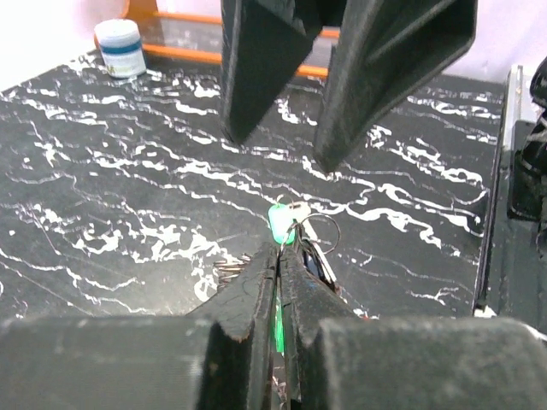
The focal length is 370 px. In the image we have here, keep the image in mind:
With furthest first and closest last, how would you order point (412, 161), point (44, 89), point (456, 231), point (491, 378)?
point (44, 89), point (412, 161), point (456, 231), point (491, 378)

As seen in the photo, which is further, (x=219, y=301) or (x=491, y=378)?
(x=219, y=301)

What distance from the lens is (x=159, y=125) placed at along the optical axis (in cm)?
50.2

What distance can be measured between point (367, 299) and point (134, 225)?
232 mm

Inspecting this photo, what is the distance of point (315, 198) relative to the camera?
0.393 m

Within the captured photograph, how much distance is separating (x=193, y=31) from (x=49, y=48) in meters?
0.252

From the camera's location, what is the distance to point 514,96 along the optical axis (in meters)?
0.546

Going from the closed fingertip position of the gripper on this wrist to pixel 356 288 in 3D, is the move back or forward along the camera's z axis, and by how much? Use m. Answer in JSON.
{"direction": "forward", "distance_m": 0.162}

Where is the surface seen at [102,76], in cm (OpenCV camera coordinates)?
(-28.0, -21.2, 61.4)

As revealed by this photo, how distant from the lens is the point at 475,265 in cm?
32.6

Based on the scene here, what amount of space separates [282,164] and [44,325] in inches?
16.11

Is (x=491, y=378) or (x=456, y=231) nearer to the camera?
(x=491, y=378)

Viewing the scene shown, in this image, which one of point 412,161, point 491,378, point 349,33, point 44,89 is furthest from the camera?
point 44,89

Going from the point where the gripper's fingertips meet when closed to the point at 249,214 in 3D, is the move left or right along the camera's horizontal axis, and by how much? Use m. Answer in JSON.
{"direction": "left", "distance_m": 0.025}

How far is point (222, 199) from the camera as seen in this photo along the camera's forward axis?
39.3 centimetres

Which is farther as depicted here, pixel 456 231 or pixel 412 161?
pixel 412 161

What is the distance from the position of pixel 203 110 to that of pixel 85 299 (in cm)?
31.2

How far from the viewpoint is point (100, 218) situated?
376mm

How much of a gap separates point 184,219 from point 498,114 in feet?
1.499

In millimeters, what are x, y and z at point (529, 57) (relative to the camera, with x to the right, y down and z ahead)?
(431, -248, 604)

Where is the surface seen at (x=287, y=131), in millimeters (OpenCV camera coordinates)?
(19, -96, 487)

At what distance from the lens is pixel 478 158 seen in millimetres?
440

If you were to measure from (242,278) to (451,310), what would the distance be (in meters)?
0.252

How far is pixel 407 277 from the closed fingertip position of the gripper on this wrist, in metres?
0.209

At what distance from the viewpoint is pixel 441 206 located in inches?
15.00

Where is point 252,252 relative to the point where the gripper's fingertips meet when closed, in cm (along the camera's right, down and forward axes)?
(-2.1, 2.4, 19.2)

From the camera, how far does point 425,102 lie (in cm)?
54.3
